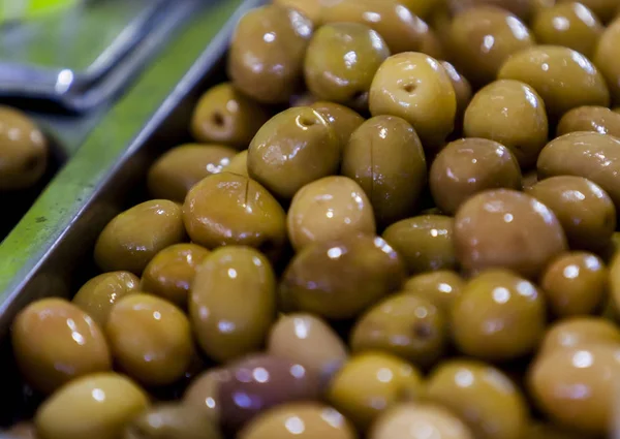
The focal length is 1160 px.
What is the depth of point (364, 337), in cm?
22.3
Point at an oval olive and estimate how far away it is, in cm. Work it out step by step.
Pixel: (341, 277)
Opposite edges: (279, 291), (401, 261)
Size in the image = √((401 − 279)² + (291 − 261)²) = 126 px
True size ≈ 2.5 cm
Distance = focal length × true size / size in the image = 1160 × 2.5 / 126 = 23.0 cm
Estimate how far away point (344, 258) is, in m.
0.230
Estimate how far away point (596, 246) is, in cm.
24.4
